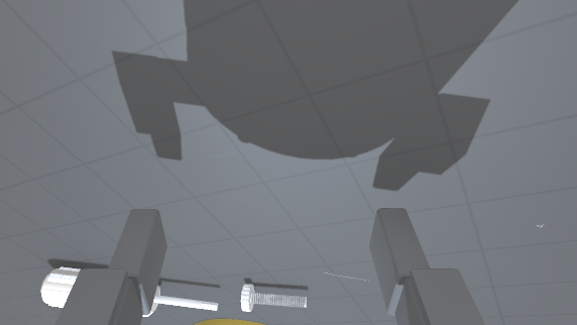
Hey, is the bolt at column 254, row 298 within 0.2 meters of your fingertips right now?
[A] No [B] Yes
[B] Yes
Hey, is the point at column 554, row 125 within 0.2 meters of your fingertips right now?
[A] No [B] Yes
[B] Yes
